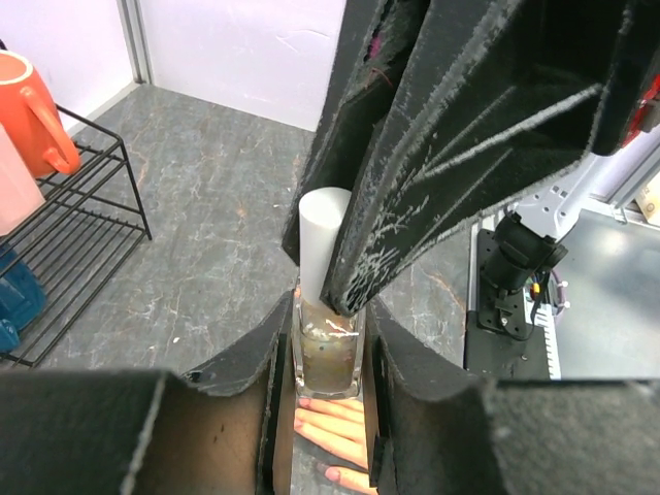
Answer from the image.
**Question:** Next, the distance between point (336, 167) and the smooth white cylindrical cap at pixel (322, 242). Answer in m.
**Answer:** 0.019m

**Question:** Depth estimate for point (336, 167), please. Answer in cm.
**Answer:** 10.0cm

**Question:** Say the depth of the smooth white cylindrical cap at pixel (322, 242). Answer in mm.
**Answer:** 97mm

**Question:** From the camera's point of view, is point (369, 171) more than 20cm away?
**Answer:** no

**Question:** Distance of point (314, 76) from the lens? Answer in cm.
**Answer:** 77.7cm

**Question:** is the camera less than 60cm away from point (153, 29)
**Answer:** no

